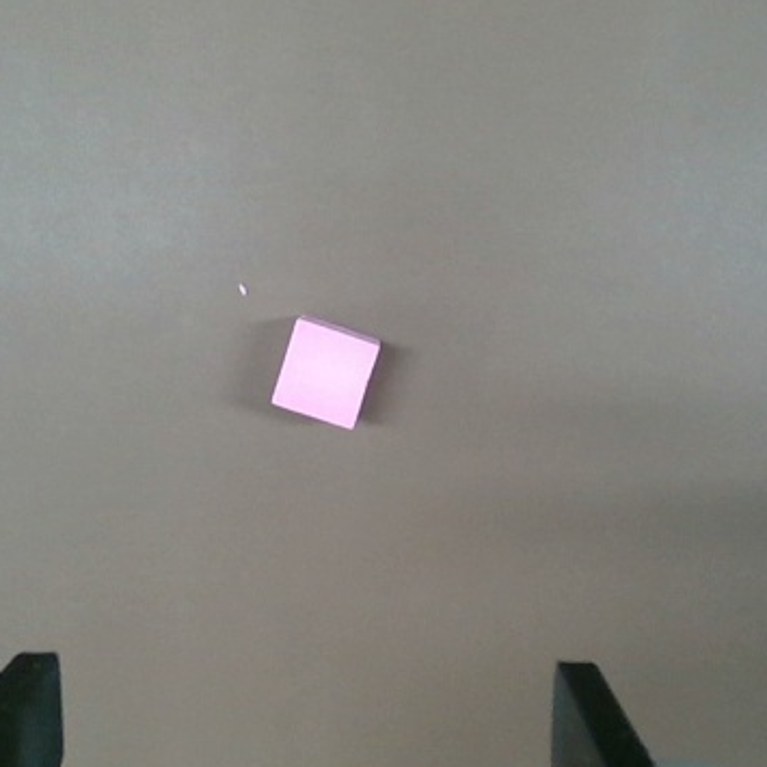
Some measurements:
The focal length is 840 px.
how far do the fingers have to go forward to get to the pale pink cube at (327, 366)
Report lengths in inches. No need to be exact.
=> 17 in
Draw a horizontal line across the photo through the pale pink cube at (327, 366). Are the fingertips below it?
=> yes
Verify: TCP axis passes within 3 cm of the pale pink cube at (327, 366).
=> no
